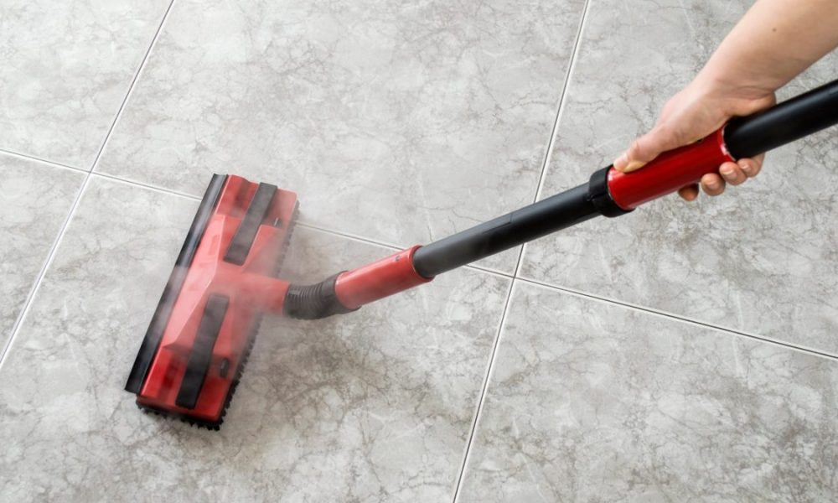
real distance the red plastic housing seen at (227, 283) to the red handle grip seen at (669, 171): 0.52 m
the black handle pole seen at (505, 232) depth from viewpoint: 1.18 m
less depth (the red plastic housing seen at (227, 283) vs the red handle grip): The red handle grip
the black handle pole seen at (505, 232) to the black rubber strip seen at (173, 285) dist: 0.43 m
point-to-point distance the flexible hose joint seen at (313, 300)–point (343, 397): 0.13 m
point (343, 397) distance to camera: 1.42 m
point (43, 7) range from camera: 1.61 m
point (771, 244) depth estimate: 1.49 m
